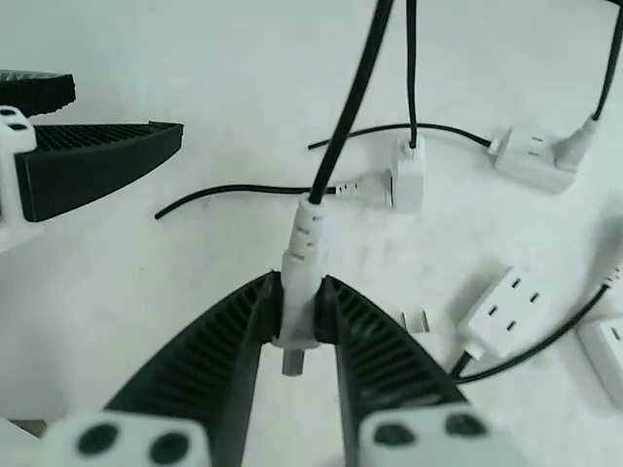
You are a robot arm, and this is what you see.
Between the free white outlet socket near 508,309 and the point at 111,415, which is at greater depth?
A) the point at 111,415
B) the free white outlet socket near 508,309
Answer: B) the free white outlet socket near 508,309
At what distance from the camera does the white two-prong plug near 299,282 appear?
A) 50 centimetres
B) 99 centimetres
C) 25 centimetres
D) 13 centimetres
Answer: D) 13 centimetres
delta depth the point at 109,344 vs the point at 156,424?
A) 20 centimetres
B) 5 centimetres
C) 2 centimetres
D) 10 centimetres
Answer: A) 20 centimetres
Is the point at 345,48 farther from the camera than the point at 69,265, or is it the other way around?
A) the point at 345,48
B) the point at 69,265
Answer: A) the point at 345,48
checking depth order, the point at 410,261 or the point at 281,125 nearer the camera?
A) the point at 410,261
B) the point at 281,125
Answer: A) the point at 410,261
